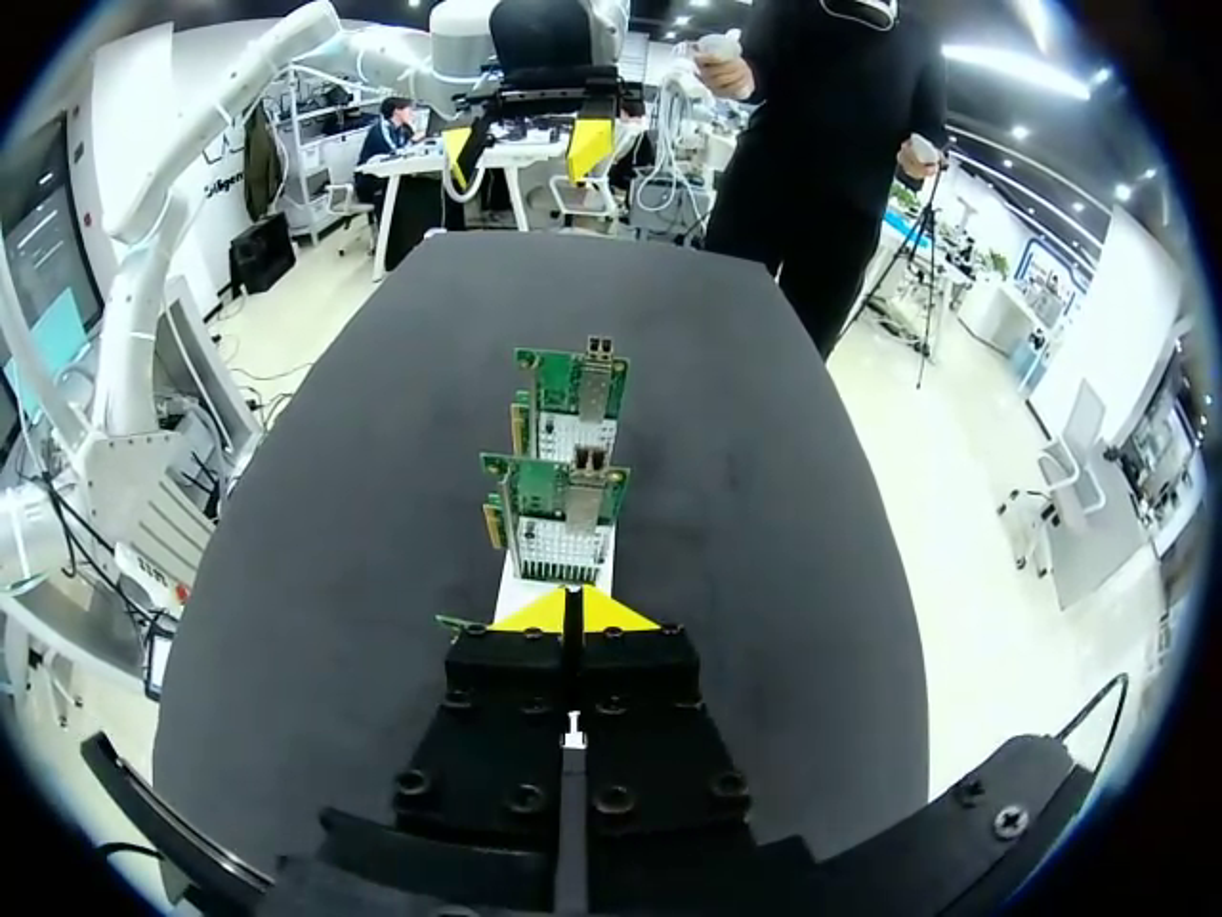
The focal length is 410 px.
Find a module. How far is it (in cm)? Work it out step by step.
Position in the image: (569, 409)
Endpoints: (519, 394), (623, 402)
Apparent span = sqrt((623 - 519)**2 + (402 - 394)**2) = 104 px
Physical span ~ 6.4 cm
Depth = focal length * physical span / apparent span = 410 * 6.4 / 104 = 25.2 cm
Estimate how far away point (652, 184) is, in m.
2.067
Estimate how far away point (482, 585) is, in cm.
27.6
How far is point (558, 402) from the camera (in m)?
0.243
